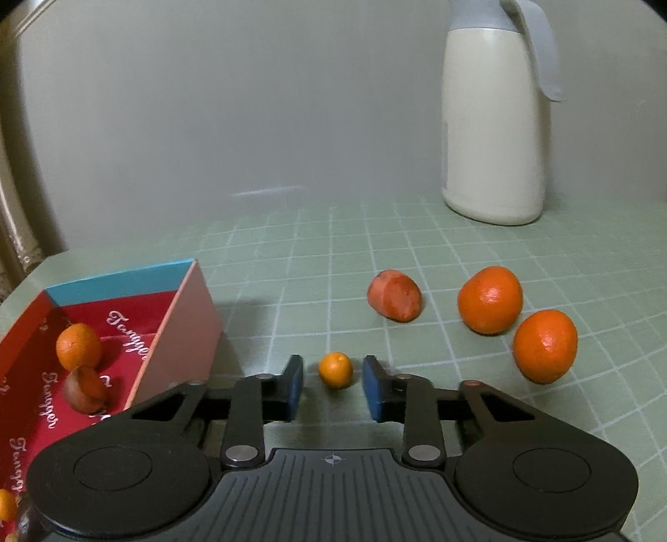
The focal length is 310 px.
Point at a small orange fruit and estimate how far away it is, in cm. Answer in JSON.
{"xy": [335, 369], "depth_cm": 15.5}
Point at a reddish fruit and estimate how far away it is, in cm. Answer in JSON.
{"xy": [394, 300], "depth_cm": 18.9}
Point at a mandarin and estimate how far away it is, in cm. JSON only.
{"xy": [78, 346], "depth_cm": 16.4}
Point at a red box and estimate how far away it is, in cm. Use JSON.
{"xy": [183, 329], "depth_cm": 15.1}
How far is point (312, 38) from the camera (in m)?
0.30
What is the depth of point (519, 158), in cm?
24.5
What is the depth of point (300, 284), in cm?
24.9
